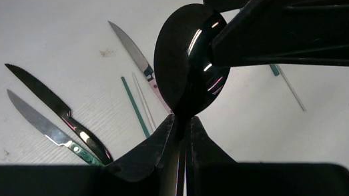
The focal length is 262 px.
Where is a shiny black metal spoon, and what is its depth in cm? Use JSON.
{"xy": [191, 61], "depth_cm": 12.3}
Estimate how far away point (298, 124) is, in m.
0.426
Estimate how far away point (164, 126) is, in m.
0.122
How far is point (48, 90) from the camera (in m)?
0.375
